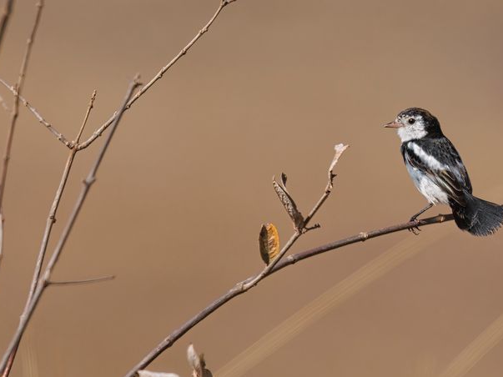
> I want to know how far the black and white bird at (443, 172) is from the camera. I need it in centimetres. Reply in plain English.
As far as I can tell, the black and white bird at (443, 172) is 84.7 centimetres from the camera.
